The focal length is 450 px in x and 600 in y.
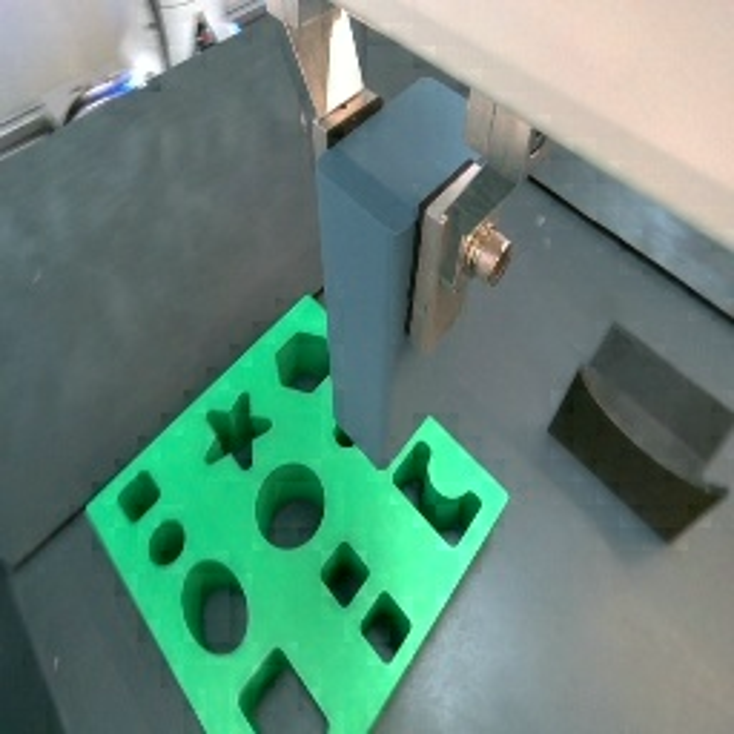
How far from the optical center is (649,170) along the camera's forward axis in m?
0.062

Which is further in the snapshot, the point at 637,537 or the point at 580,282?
the point at 580,282

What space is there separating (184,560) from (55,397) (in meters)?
0.159

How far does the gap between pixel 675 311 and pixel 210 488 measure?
1.658 ft

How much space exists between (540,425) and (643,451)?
0.092 metres

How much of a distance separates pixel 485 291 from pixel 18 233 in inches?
17.29

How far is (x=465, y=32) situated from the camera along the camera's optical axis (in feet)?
0.237

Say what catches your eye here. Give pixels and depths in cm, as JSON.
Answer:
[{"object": "green board", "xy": [127, 523], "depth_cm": 33.6}]

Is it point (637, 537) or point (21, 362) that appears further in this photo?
point (637, 537)

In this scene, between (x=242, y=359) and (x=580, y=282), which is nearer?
(x=242, y=359)

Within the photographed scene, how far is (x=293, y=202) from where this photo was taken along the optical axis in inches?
19.10

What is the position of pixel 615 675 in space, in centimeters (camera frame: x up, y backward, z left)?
(-17.1, -33.2, -19.2)

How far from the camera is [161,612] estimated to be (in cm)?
30.7

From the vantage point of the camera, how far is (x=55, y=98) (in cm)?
54.0

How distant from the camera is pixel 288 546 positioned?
0.376m

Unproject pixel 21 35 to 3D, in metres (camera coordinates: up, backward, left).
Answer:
(0.287, -0.511, 0.386)

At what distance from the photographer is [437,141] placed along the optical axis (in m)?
0.130

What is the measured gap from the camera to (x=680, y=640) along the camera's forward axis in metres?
0.343
